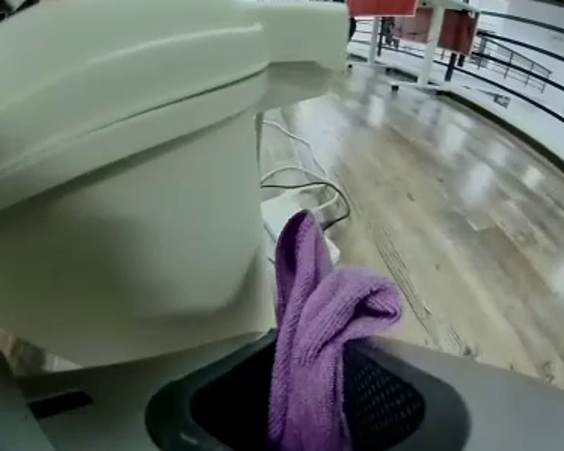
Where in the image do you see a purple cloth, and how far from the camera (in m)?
(312, 346), 0.085 m

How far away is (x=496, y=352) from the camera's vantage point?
27.5 centimetres

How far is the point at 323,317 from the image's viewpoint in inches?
3.41

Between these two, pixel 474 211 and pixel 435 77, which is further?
pixel 435 77

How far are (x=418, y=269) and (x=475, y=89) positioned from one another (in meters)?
2.265

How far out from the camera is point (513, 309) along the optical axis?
0.319 meters

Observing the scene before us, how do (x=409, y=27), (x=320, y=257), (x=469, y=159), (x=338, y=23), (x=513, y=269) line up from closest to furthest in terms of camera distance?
(x=338, y=23) < (x=320, y=257) < (x=513, y=269) < (x=469, y=159) < (x=409, y=27)

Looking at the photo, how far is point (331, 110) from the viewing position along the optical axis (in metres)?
1.086

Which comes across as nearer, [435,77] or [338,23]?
[338,23]

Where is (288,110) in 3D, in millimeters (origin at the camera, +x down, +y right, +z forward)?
(-587, 26, 1091)

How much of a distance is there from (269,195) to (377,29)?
2.440 metres

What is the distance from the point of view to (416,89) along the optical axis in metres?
1.561

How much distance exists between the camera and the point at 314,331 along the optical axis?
0.282ft

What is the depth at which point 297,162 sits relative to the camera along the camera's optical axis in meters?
0.727

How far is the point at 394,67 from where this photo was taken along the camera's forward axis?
6.703 ft

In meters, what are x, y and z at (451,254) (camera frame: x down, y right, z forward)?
(0.068, 0.387, 0.437)

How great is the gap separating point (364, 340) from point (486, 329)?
0.440 metres

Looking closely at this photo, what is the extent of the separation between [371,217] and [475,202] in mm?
377
